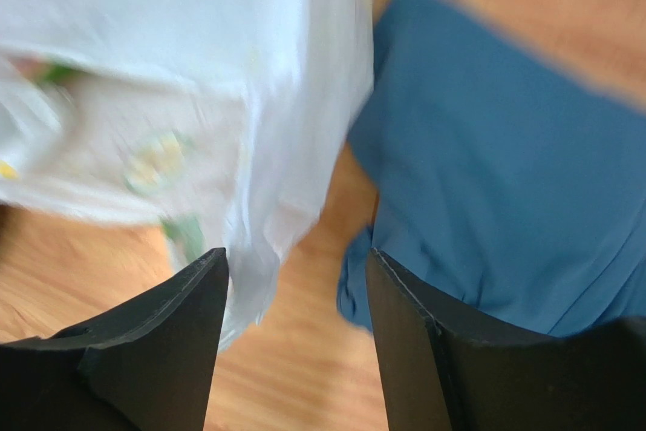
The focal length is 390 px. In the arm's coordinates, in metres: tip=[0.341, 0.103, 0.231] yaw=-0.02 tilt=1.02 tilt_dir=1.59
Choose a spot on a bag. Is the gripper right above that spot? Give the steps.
Bag: pixel (187, 104)
Spot straight below the gripper: (311, 261)
Error right in the image ≈ -0.101 m
Error up in the image ≈ 0.130 m
Image right, in the arm's axes = (cos(yaw), sin(yaw)) = (cos(-0.02), sin(-0.02)) = (1.000, -0.020)
Image up, in the arm's axes = (-sin(yaw), cos(yaw)) = (0.020, 1.000)
Move = error right × image right + error up × image up = -0.101 × (1.000, -0.020) + 0.130 × (0.020, 1.000) = (-0.098, 0.132) m
New position = tip + move = (0.341, 0.103) + (-0.098, 0.132) = (0.243, 0.235) m
Length of the move = √((-0.098)² + 0.132²) = 0.164 m
Lined up (within 0.02 m)? 0.164 ≥ 0.02, so no
